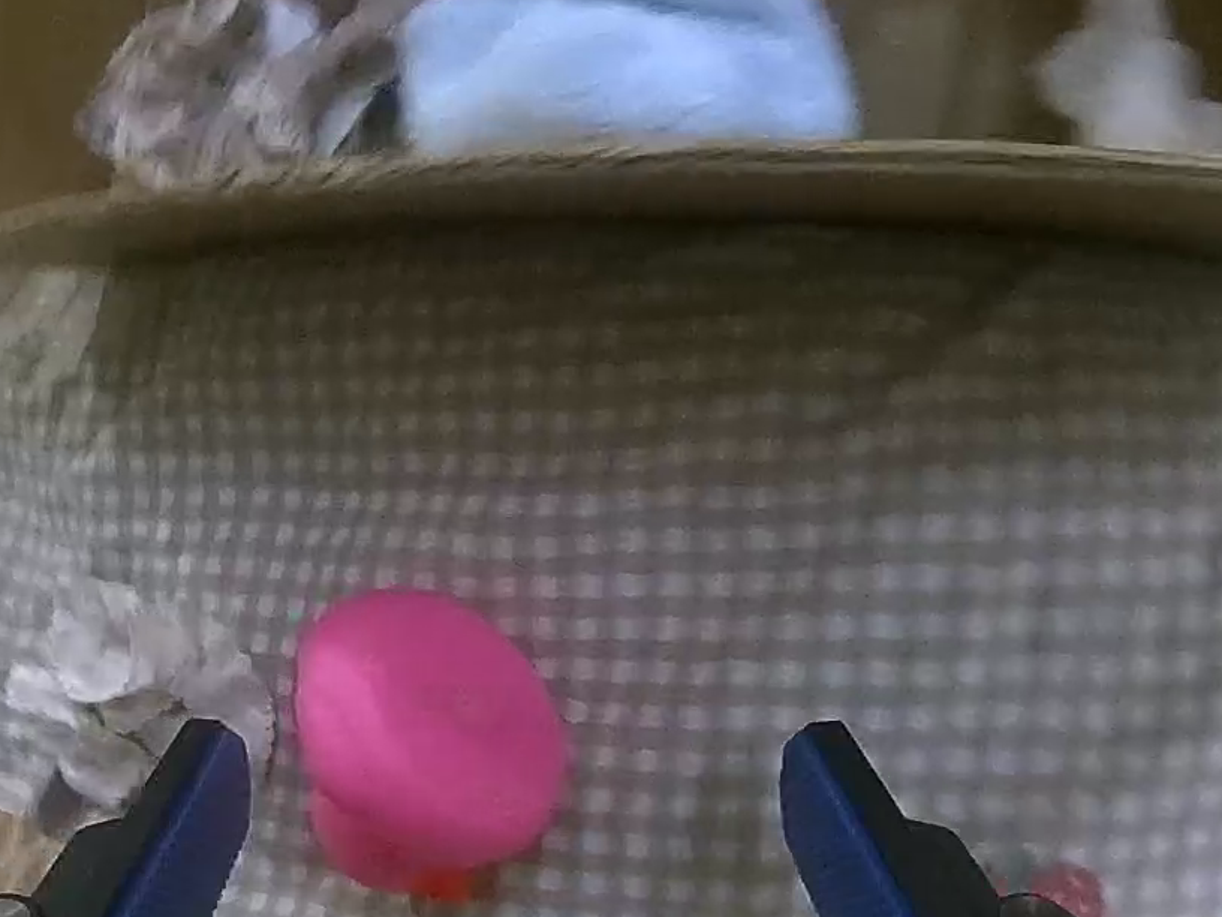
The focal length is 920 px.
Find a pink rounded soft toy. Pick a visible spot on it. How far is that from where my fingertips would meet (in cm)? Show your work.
Where the fingertips would meet: pixel (529, 754), depth ≈ 12.9 cm
Pink rounded soft toy: pixel (432, 736), depth ≈ 12.8 cm
Forward = object depth - fingertip depth = 12.8 - 12.9 = -0.1 cm
Right of the fingertips ≈ -1.4 cm
Down from the fingertips ≈ -0.3 cm
Straight-line distance = √(forward² + right² + down²) = √((-0.1)² + (-1.4)² + (-0.3)²) = 1.4 cm
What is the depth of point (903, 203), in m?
0.105
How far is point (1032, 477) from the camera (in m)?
0.126
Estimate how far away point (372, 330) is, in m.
0.172
